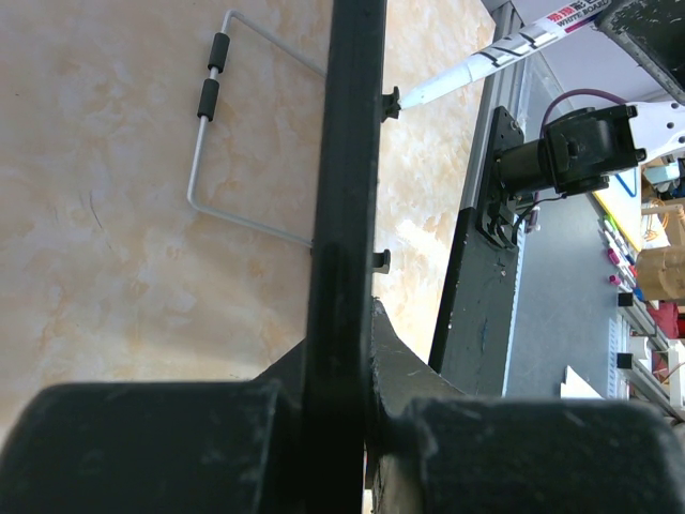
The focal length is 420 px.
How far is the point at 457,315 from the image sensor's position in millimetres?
451

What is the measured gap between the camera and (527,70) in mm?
663

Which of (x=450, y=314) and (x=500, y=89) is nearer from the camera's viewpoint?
(x=450, y=314)

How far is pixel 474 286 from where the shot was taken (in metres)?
0.478

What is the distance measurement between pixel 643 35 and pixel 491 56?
5.6 centimetres

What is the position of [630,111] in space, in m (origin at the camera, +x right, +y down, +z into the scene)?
(0.291, -0.150, 0.424)

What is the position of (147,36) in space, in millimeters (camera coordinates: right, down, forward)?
(-126, -139, 260)

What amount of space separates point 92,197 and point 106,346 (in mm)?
82

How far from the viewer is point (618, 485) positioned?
3.3 centimetres

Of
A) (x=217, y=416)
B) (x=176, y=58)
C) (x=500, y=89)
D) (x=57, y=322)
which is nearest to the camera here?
(x=217, y=416)

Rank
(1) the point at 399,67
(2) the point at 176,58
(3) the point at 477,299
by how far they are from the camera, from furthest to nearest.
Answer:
(3) the point at 477,299 > (1) the point at 399,67 > (2) the point at 176,58

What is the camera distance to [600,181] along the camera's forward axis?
439 mm

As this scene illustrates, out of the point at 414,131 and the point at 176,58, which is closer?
the point at 176,58

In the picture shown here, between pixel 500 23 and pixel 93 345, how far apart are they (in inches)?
27.23

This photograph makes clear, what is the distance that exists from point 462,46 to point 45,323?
546 mm

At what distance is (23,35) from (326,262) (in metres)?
0.257

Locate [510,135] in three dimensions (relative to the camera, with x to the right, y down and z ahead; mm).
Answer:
(223, -168, 572)

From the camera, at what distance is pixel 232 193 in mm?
288

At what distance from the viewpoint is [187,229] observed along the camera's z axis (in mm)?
263

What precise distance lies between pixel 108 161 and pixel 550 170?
443 mm

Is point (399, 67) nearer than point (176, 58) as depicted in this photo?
No

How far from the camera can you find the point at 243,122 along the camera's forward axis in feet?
0.984

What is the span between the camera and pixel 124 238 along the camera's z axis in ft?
0.778
